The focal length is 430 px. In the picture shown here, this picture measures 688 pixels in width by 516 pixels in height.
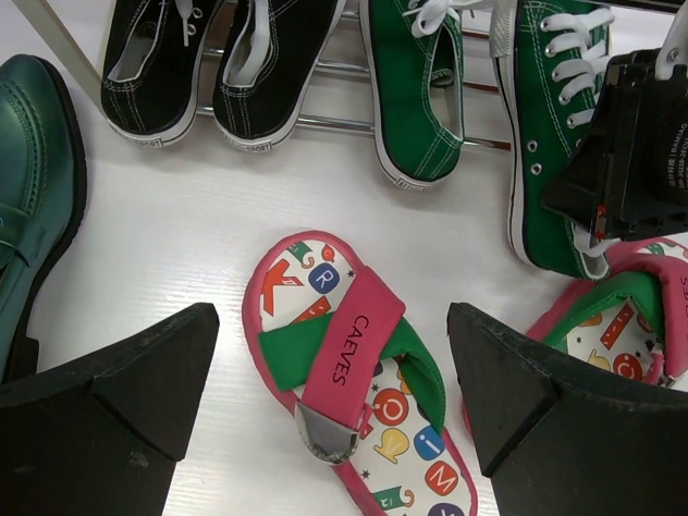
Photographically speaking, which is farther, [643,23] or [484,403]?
[643,23]

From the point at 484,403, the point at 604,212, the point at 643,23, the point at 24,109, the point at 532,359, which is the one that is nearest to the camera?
the point at 532,359

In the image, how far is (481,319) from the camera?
0.121 meters

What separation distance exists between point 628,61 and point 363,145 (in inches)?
8.74

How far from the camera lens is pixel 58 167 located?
0.318 metres

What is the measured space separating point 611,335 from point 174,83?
395 millimetres

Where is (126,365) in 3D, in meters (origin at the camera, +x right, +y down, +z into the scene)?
(-0.047, 0.023, 0.092)

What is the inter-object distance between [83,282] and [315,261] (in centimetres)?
18.7

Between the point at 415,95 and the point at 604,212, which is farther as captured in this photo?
the point at 415,95

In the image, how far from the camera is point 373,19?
357 mm

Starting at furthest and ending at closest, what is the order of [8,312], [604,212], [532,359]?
1. [8,312]
2. [604,212]
3. [532,359]

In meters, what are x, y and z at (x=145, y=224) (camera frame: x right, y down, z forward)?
(-0.166, -0.028, 0.356)

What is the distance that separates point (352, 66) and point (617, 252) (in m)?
0.298

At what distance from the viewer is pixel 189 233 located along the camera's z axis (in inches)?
14.13

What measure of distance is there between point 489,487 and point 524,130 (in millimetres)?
284

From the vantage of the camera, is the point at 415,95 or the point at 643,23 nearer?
the point at 415,95

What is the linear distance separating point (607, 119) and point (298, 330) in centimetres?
23.5

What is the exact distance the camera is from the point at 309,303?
1.071ft

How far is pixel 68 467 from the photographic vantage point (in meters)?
0.073

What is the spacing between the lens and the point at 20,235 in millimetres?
278

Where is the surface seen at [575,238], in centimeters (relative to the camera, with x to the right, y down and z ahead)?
(17.0, -1.4, 30.9)

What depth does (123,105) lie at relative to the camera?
28.9 cm

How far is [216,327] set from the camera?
156 mm
